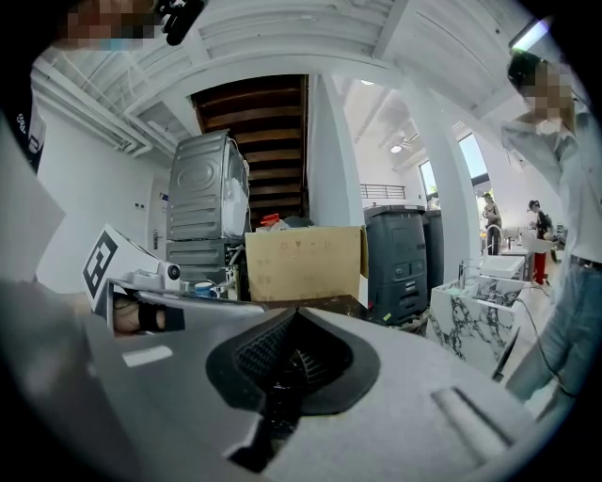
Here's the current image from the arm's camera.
* **estimated depth of pixel (322, 160):** 1.35 m
* **estimated depth of pixel (261, 284):** 0.59 m
* **estimated depth of pixel (233, 161):** 0.99 m
* **estimated depth of pixel (402, 133):** 3.84 m
* **estimated depth of pixel (333, 187):** 1.08 m
* **estimated depth of pixel (292, 168):** 1.97 m
* **viewer distance to pixel (412, 302):** 0.87 m
